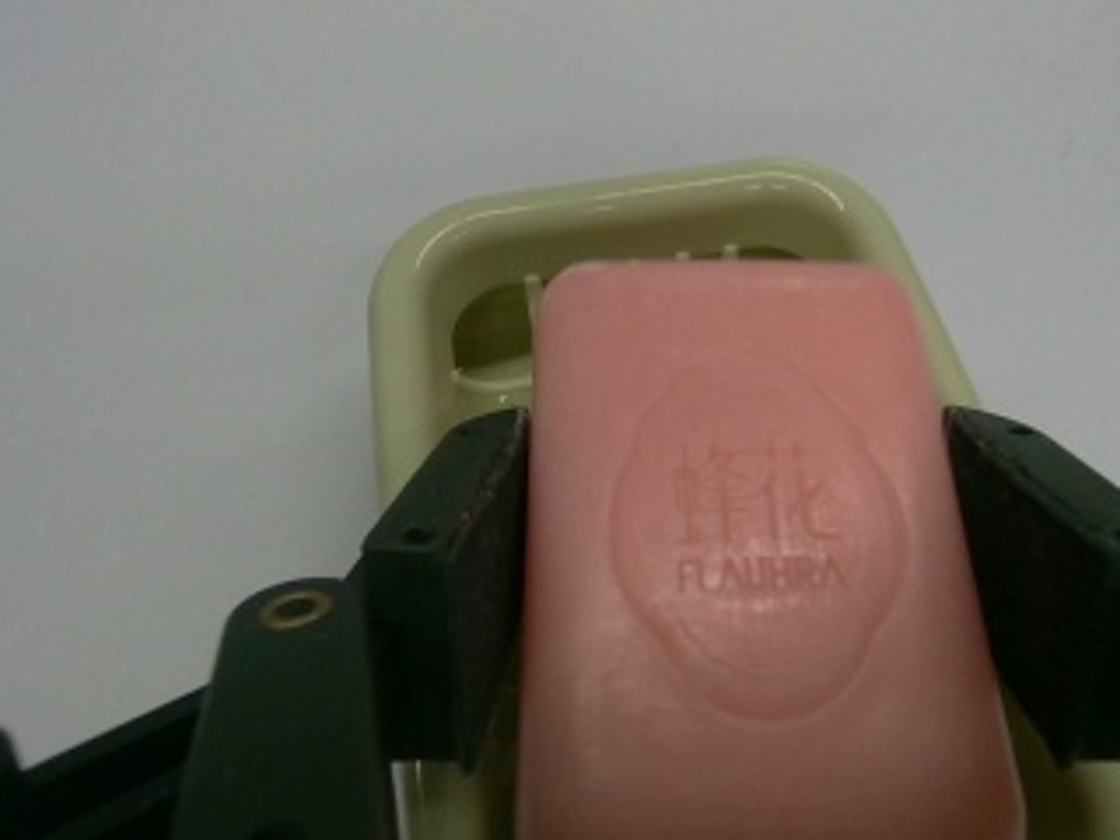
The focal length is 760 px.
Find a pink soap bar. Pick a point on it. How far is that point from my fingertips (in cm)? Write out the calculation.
Where the fingertips would meet: at (719, 470), depth ≈ 11.4 cm
Pink soap bar: at (761, 694), depth ≈ 6.8 cm
Ahead = object depth - fingertip depth = 6.8 - 11.4 = -4.6 cm
Right of the fingertips ≈ 0.0 cm
Down from the fingertips ≈ 1.7 cm
Total distance = √(ahead² + right² + down²) = √((-4.6)² + 0.0² + 1.7²) = 4.9 cm
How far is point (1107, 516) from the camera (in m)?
0.067
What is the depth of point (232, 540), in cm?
12.9
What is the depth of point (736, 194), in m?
0.128
